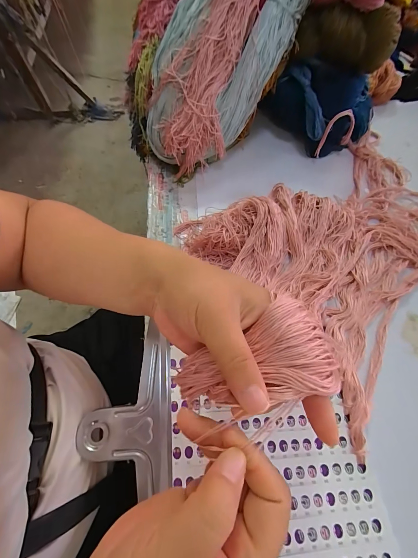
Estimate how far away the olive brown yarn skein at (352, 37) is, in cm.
37.9
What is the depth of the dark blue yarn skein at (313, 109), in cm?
45.4
